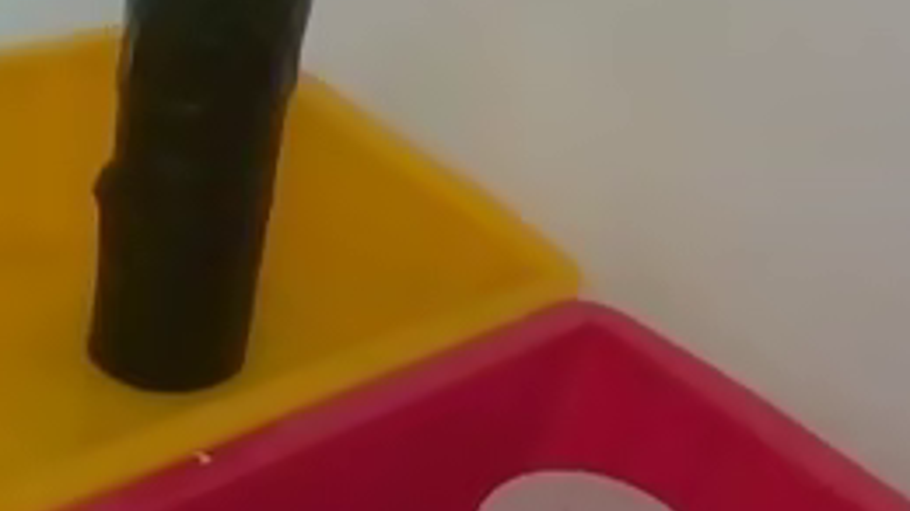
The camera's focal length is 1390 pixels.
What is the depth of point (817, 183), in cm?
42.0
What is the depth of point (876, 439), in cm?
43.1
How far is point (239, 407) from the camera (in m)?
0.308
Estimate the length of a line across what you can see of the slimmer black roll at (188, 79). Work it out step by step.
Actual span ~ 4.4 cm
Opposite edges: (119, 69), (288, 94)
Span in pixels = sqrt((288 - 119)**2 + (94 - 69)**2) = 171 px
